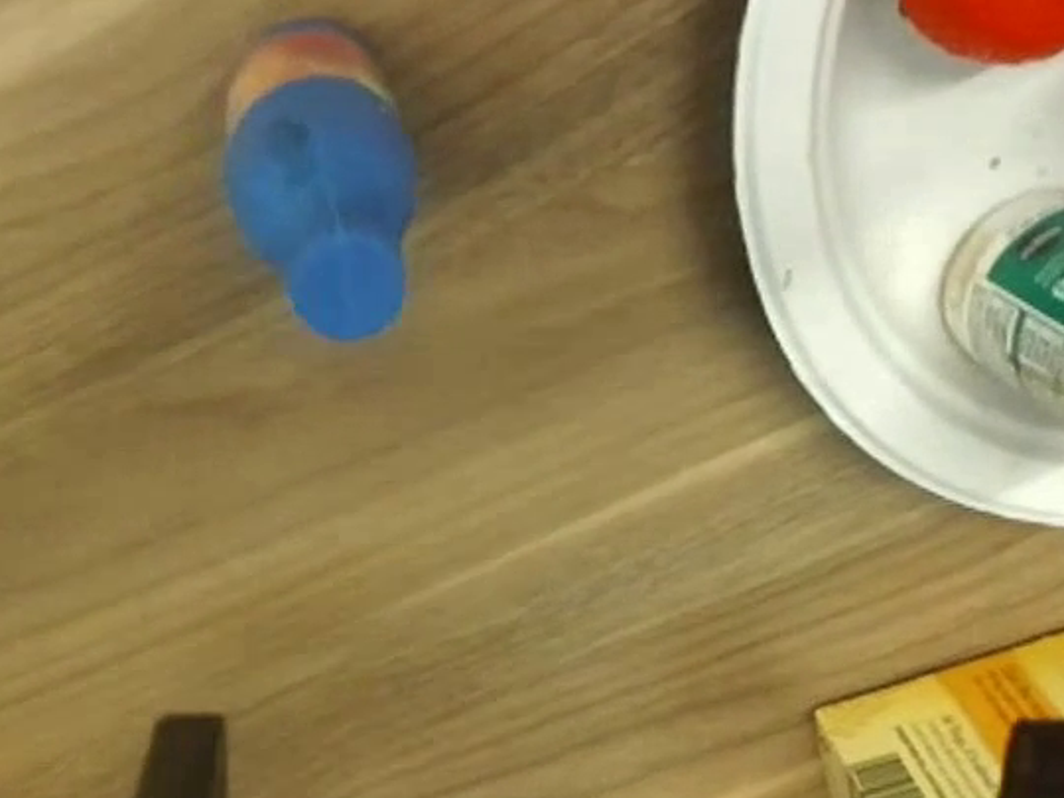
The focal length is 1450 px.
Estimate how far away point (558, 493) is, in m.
0.35
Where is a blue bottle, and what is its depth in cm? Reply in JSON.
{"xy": [326, 186], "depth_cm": 22.4}
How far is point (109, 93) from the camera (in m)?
0.30
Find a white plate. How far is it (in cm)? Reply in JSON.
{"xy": [862, 302], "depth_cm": 31.6}
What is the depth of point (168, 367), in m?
0.33
